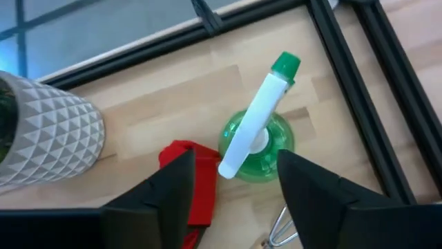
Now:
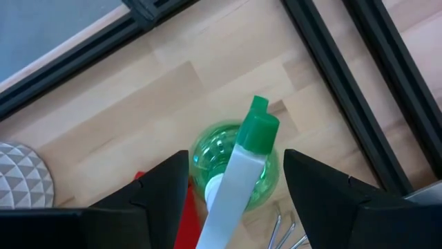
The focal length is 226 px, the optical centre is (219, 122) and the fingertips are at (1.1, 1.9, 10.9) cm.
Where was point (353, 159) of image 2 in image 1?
[364, 169]
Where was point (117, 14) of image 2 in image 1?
[192, 22]
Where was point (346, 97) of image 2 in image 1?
[363, 114]
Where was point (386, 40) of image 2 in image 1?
[402, 72]
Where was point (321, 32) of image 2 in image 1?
[346, 57]
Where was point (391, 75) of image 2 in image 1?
[404, 102]
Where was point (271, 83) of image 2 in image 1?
[299, 92]
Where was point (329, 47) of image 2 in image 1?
[352, 68]
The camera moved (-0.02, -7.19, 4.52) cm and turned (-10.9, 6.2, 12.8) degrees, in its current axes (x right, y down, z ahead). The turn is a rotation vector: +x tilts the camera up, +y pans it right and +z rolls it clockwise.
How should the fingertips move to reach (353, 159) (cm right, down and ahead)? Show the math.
Match in image 1: (364, 169)
Lens distortion: small
Corrected for the turn = (364, 169) rotated by (10.9, -6.2, -12.8) degrees = (332, 96)
Disparity in y = 96 - 159 = -63 px
Pixels from centre = 96 - 122 = -26 px
Depth = (focal length * move down - pixels from centre * move ahead) / disparity = (226 * (-7.19) - (-26) * 4.52) / (-63) = (-1624.94 - (-117.52)) / (-63) = -1507.42 / (-63) = 23.9 cm
Right of the camera: about 14.4 cm
Down from the camera: about 3.9 cm
From the fingertips = (right, down, depth) - fingertips = (14.4, 3.9, 23.9) - (1.1, 1.9, 10.9) = (13.3, 2.0, 13.0) cm
Between the fingers? no
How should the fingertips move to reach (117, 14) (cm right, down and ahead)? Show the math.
Match in image 1: (192, 22)
Lens distortion: small
Corrected for the turn = (192, 22) rotated by (10.9, -6.2, -12.8) degrees = (132, -25)
Disparity in y = -25 - 14 = -39 px
Pixels from centre = -25 - 122 = -147 px
Depth = (focal length * move down - pixels from centre * move ahead) / disparity = (226 * (-7.19) - (-147) * 4.52) / (-39) = (-1624.94 - (-664.44)) / (-39) = -960.5 / (-39) = 24.6 cm
Right of the camera: about -11.3 cm
Down from the camera: about -11.9 cm
From the fingertips = (right, down, depth) - fingertips = (-11.3, -11.9, 24.6) - (1.1, 1.9, 10.9) = (-12.4, -13.8, 13.7) cm
Between the fingers? no
